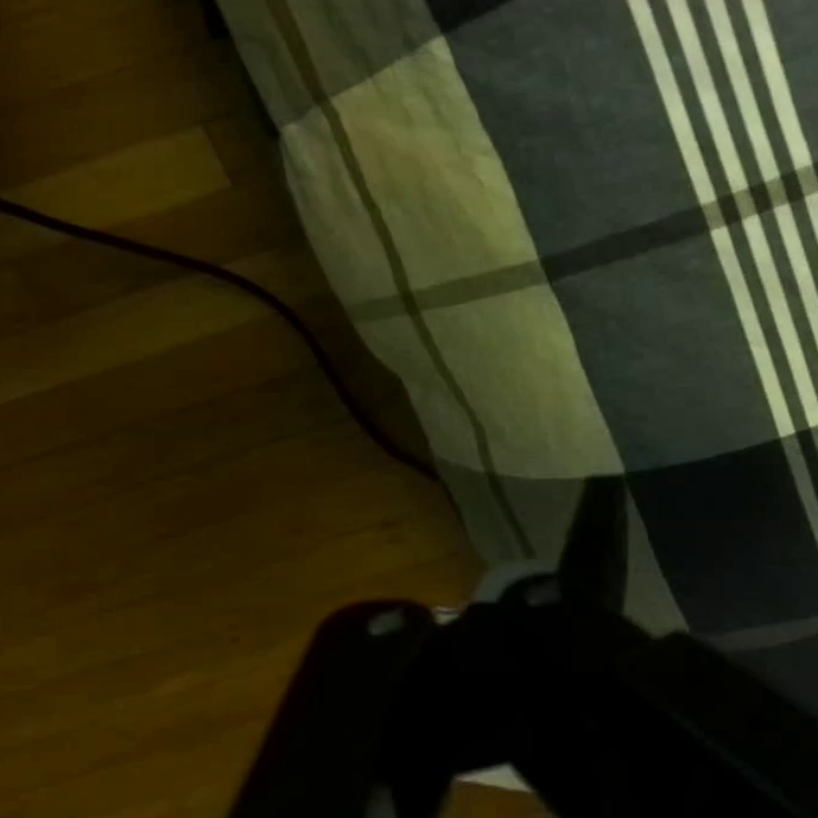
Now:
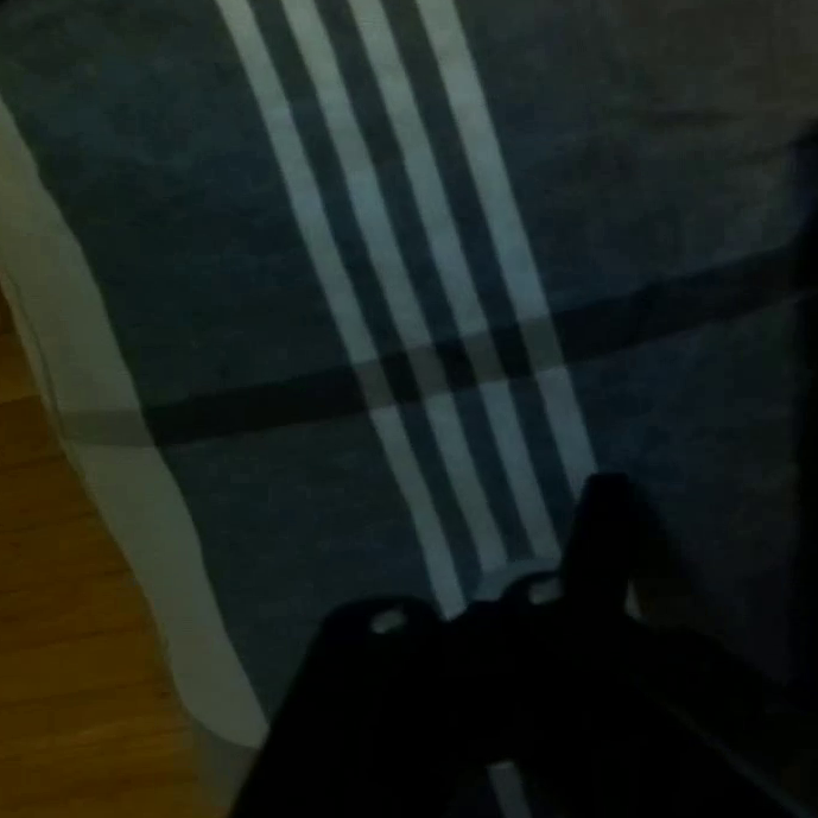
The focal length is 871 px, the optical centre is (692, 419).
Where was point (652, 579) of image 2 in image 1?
out of view
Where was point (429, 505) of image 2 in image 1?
[742, 284]
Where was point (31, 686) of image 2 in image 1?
[102, 651]
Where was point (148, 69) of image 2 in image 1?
[581, 47]
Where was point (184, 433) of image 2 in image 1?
[574, 268]
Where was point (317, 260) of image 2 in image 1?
[681, 147]
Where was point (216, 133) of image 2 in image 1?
[622, 80]
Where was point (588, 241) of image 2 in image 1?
out of view
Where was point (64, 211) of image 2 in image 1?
[499, 139]
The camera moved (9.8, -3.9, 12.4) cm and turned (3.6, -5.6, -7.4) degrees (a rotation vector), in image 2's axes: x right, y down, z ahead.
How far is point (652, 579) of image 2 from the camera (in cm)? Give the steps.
Match in image 1: out of view, so can't triangulate
Depth: about 16.2 cm
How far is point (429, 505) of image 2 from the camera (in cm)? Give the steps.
Match in image 1: (742, 284)
Lens distortion: small
Without the rotation = (742, 284) rotated by (-3.6, 5.6, 7.4) degrees = (841, 351)
Parallax in x = 841 - 429 = 412 px
Pixels from centre = 841 - 692 = 149 px
Depth = (focal length * move right - pixels from centre * move ahead) / parallax = (871 * 9.8 - 149 * 12.4) / 412 = (8535.8 - 1847.6) / 412 = 6688.2 / 412 = 16.2 cm
